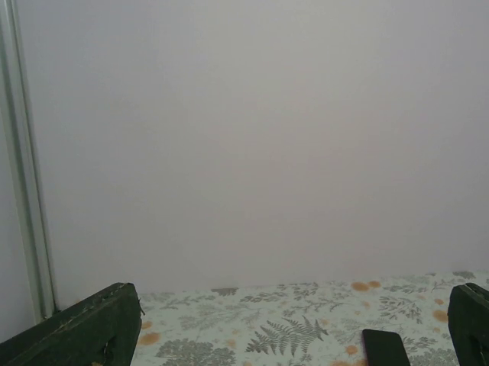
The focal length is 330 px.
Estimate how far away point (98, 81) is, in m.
0.566
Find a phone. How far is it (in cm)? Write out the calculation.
Position in the image: (385, 350)
Endpoints: (364, 347), (404, 347)
Span in pixels = 404 - 364 = 40 px
Physical span ~ 7.1 cm
Depth = focal length * physical span / span in pixels = 330 * 7.1 / 40 = 58.6 cm
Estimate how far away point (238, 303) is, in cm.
68.3
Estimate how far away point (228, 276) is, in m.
0.727
